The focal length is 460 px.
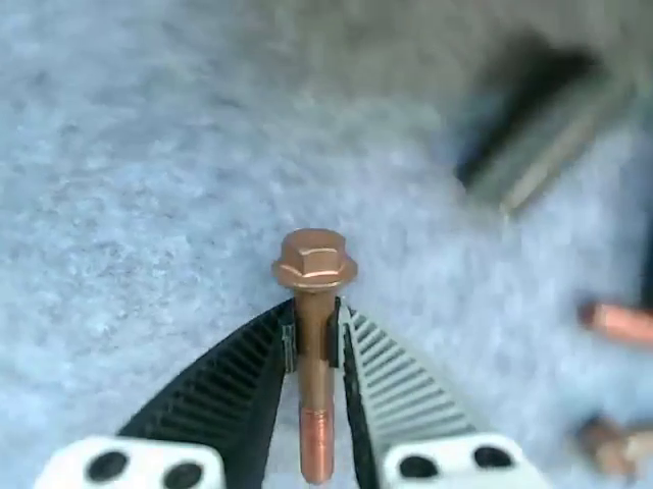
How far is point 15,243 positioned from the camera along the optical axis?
115 mm

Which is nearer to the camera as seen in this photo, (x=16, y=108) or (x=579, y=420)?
(x=16, y=108)

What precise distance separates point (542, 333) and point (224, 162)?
95 millimetres

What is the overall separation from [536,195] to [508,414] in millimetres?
75

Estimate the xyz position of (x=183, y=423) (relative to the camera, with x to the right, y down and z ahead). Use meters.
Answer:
(-0.025, 0.033, 0.084)

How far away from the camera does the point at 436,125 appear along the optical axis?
0.332 feet

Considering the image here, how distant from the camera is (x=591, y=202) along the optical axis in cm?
10.9

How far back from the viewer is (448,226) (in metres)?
0.11

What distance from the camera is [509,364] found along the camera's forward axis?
131mm

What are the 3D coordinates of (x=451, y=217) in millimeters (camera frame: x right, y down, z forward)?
(32, -5, 111)

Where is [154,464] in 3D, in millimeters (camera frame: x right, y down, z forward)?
(-25, 34, 71)

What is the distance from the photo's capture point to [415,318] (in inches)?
4.90

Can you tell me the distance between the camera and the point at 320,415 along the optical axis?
124 mm

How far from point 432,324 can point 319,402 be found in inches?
1.44

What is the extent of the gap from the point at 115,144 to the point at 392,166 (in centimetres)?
6.2

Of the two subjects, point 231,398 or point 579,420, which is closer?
point 231,398

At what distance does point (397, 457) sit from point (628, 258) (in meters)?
0.08

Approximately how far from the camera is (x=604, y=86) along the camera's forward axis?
91 mm

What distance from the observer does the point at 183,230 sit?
114 mm

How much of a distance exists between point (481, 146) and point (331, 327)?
5.5 cm

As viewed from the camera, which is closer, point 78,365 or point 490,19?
point 490,19
